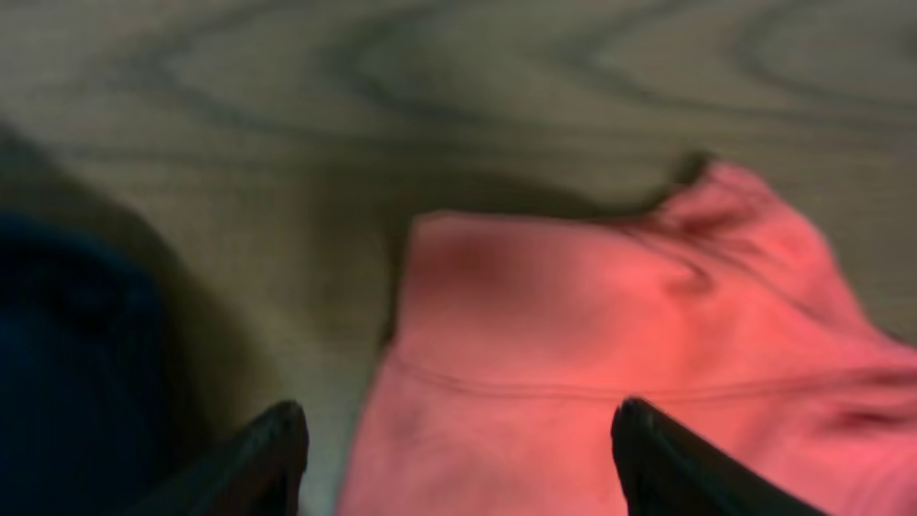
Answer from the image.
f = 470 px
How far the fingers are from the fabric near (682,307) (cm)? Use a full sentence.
The gap from the gripper tips to the fabric near (682,307) is around 15.3 centimeters.
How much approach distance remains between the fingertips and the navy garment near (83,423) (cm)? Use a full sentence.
The along-axis distance from the fingertips to the navy garment works out to 2.5 centimeters.
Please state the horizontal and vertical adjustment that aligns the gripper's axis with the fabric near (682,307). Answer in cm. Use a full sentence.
To center the fabric near (682,307) on the tool axis, the gripper moves 10.0 centimeters to the right and 4.0 centimeters down.
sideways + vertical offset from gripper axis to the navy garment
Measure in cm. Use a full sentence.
To aim the arm at the navy garment, jog it 10.6 centimeters to the left and 2.7 centimeters down.
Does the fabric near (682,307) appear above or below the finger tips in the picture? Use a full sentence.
The fabric near (682,307) appears above the finger tips in the picture.
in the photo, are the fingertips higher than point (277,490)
Yes.
